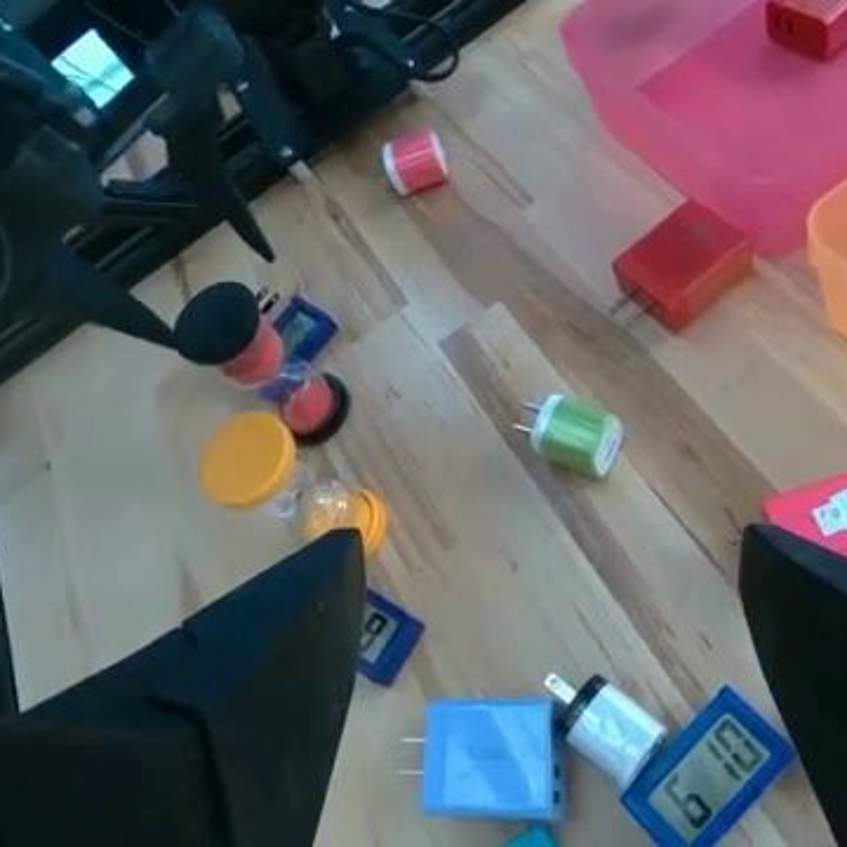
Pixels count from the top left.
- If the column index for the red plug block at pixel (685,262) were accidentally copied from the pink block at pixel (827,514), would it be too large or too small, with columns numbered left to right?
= too large
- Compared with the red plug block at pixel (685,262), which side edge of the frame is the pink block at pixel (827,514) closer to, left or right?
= right
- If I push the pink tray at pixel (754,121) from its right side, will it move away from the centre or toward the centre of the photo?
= toward the centre
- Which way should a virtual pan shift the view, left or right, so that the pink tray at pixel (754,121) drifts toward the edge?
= left
